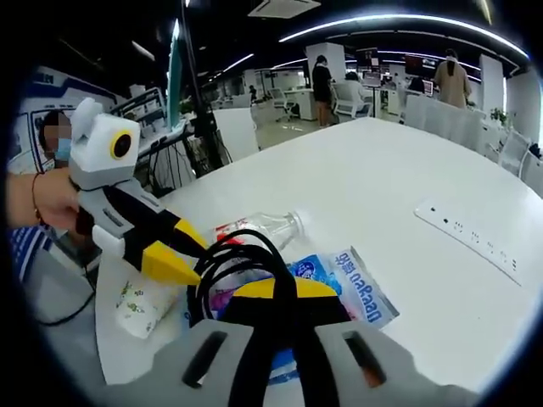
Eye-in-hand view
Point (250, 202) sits 0.335 m from the camera.
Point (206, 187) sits 0.411 m from the camera.
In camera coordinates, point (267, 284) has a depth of 0.094 m.
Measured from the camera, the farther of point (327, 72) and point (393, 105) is point (393, 105).
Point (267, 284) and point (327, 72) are 3.590 m apart.
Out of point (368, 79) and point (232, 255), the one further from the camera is point (368, 79).
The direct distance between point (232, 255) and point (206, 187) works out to 0.307 m.
